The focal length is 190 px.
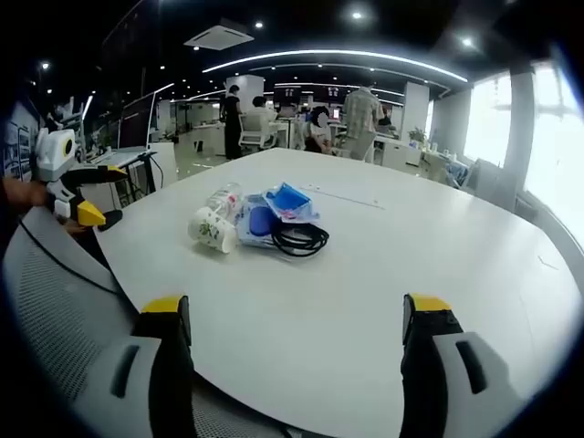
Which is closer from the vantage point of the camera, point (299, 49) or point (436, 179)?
point (436, 179)

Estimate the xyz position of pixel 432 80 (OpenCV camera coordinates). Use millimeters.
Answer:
(3546, -3474, 3077)

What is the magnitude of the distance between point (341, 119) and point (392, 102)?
9.922 ft

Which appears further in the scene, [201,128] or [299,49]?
[201,128]

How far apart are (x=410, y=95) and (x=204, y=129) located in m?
5.759

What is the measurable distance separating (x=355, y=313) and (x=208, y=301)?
214 millimetres

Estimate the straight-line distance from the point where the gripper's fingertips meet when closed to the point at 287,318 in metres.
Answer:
0.136

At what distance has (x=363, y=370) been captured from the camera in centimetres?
16.2

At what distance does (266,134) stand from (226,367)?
316.7 centimetres

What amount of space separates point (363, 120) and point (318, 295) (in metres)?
2.613

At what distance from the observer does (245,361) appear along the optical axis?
172 millimetres

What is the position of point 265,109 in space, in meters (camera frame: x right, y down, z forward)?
(-0.469, -1.716, 2.789)

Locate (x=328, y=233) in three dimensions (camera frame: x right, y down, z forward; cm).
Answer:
(7.5, 4.0, 41.9)

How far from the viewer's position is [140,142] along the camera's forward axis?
1.789ft

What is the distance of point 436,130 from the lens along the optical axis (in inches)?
160.34

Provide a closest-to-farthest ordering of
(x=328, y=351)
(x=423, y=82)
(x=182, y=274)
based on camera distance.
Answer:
(x=328, y=351)
(x=182, y=274)
(x=423, y=82)

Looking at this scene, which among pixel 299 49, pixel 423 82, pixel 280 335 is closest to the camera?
pixel 280 335

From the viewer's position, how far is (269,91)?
526.4 centimetres

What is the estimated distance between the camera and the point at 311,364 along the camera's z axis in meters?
0.174

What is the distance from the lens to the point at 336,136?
112.24 inches

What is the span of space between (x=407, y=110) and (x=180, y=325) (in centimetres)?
590.6

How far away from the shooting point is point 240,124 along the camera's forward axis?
298.1 centimetres

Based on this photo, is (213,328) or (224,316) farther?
(224,316)

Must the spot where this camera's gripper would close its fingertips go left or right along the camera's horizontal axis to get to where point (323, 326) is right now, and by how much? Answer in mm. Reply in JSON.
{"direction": "right", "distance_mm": 27}

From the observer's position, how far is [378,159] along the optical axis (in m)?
2.947

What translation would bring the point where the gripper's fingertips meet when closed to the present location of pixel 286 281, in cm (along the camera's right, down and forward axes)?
(-2.4, 5.0, 16.6)

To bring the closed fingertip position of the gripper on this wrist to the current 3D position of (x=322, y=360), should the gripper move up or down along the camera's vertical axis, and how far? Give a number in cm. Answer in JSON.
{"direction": "down", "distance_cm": 11.7}
